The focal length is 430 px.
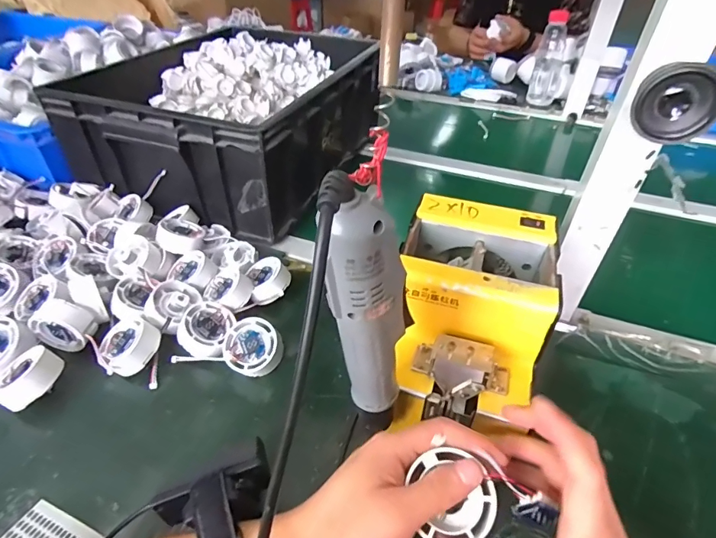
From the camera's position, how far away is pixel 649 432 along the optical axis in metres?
0.388

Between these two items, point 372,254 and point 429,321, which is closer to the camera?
point 372,254

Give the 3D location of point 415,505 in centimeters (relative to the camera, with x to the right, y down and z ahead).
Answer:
(3.3, 13.3, 24.0)

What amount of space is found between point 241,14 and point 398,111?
66.7cm

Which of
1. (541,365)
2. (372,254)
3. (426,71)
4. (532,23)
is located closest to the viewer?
(372,254)

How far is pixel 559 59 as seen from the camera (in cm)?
102.0

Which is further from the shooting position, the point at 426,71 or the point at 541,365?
the point at 426,71

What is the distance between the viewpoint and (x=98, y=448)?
1.232 ft

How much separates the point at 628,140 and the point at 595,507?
278mm

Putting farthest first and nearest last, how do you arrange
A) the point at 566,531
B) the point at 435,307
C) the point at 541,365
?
the point at 541,365 > the point at 435,307 > the point at 566,531

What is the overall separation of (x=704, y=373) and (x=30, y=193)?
87.5cm

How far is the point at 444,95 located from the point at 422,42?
0.720 ft

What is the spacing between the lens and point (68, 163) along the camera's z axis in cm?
61.7

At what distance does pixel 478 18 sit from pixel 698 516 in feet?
5.369

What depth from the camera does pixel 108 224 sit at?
1.824 ft

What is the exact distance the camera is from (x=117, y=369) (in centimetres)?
40.7

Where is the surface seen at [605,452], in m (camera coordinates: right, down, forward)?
(0.216, 0.159, 0.371)

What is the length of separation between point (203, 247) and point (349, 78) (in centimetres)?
35.8

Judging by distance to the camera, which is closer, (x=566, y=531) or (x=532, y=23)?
(x=566, y=531)

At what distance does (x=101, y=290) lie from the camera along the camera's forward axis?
45.8 centimetres

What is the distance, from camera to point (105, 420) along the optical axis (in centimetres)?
39.2

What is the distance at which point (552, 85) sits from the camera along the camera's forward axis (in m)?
1.032

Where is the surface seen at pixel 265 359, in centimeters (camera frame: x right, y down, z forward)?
(-8.9, 8.7, 40.9)
